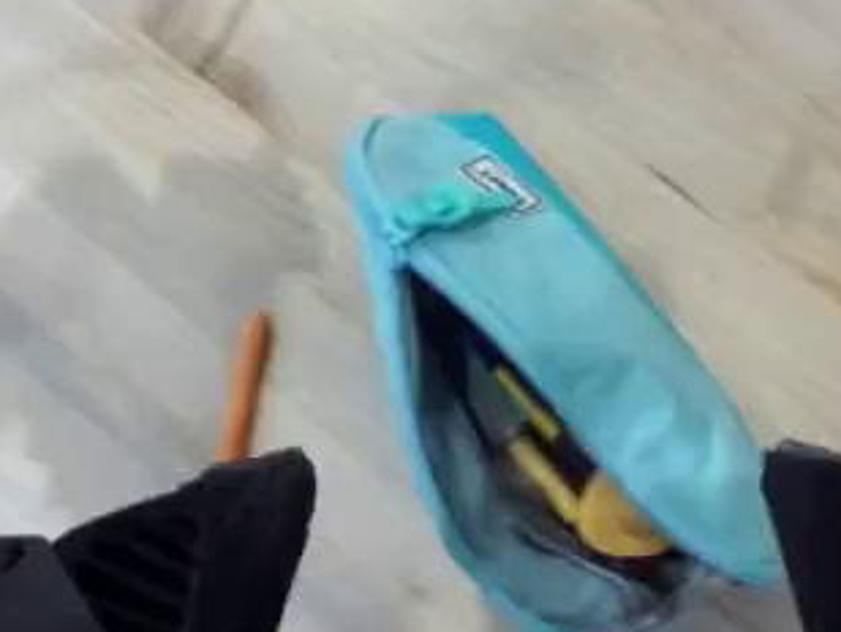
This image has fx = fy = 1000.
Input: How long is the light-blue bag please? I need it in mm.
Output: 219
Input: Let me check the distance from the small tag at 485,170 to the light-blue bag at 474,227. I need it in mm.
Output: 40
